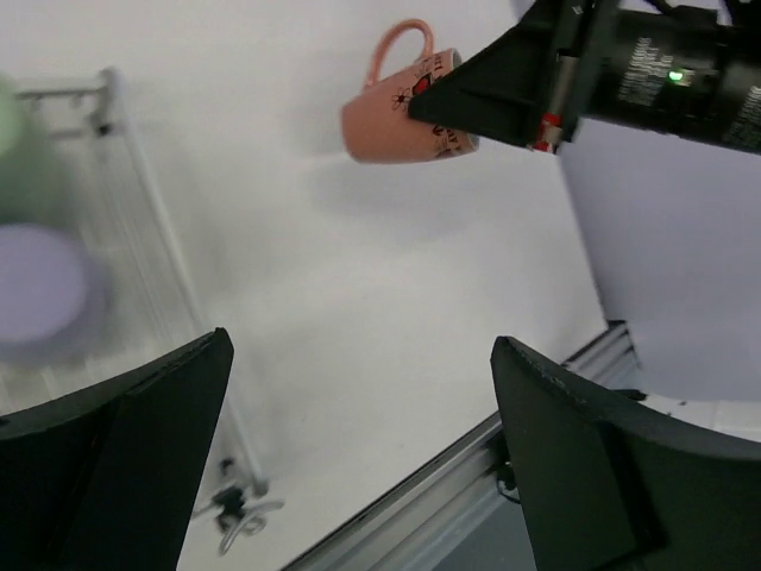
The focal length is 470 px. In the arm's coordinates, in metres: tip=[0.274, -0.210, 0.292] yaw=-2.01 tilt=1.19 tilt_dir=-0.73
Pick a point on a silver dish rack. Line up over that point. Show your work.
Silver dish rack: at (120, 214)
Spot straight below the gripper: (166, 367)
Error right in the picture: about -0.047 m
Error up in the picture: about 0.117 m
Picture right, in the arm's axes = (cos(yaw), sin(yaw)) = (cos(-2.01), sin(-2.01)) = (-0.425, -0.905)
Picture up, in the arm's axes = (-sin(yaw), cos(yaw)) = (0.905, -0.425)
Move = error right * picture right + error up * picture up = -0.047 * (-0.425, -0.905) + 0.117 * (0.905, -0.425) = (0.126, -0.007) m
Goal = tip + move = (0.274, -0.210) + (0.126, -0.007) = (0.400, -0.217) m
Length of the move = sqrt(0.126^2 + (-0.007)^2) = 0.126 m
Already lined up (within 0.02 m)? 0.126 >= 0.02, so no
